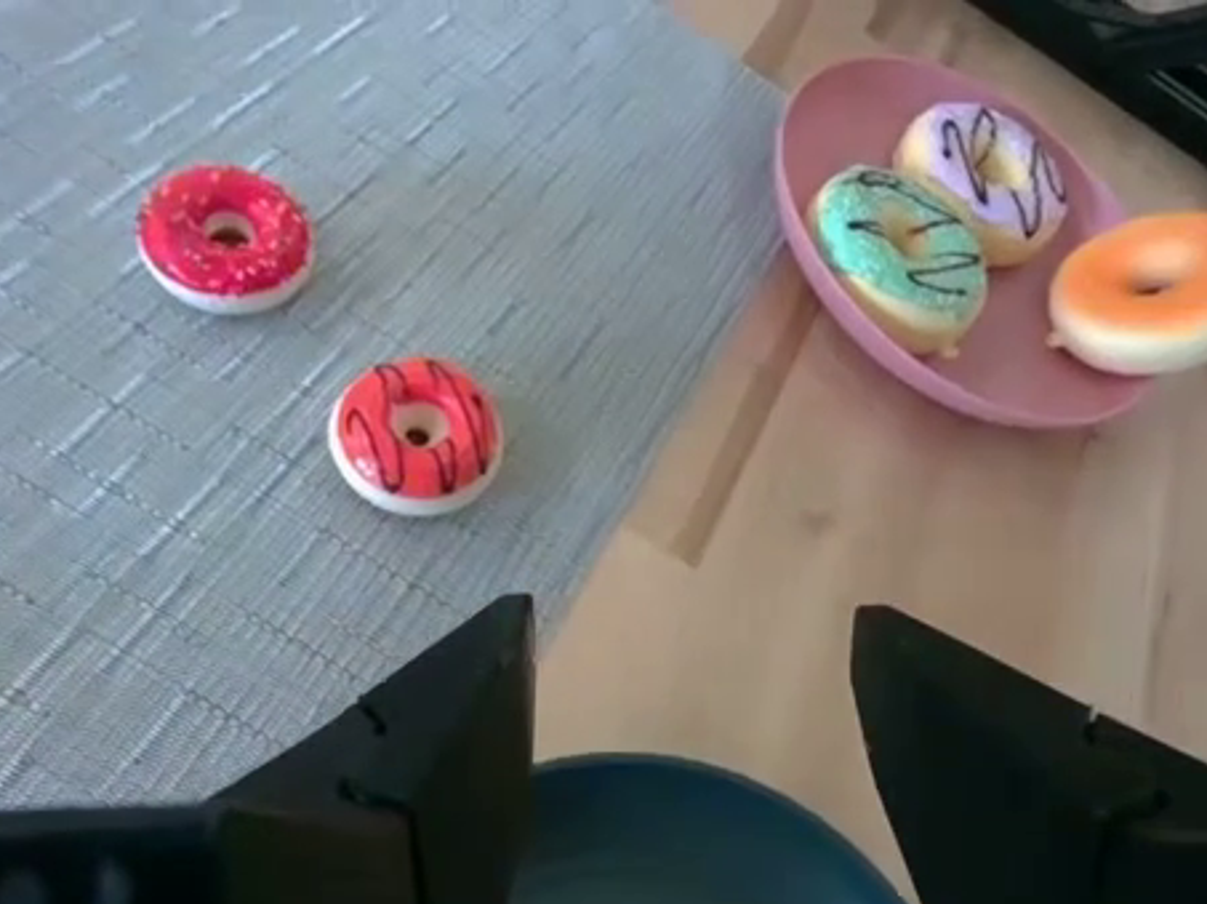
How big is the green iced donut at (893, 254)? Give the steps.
Physical size ≈ 8.2 cm
Opposite edges: (833, 176), (974, 318)
Size in the image = √((974 - 833)² + (318 - 176)²) = 200 px
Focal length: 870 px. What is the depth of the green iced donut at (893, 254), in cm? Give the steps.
Distance = focal length · physical size / size in the image = 870 · 8.2 / 200 = 35.7 cm
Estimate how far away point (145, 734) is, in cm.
21.6
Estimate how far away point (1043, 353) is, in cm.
38.4
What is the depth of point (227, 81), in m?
0.314
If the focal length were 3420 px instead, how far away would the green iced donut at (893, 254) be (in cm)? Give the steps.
Distance = focal length · physical size / size in the image = 3420 · 8.2 / 200 = 140.2 cm
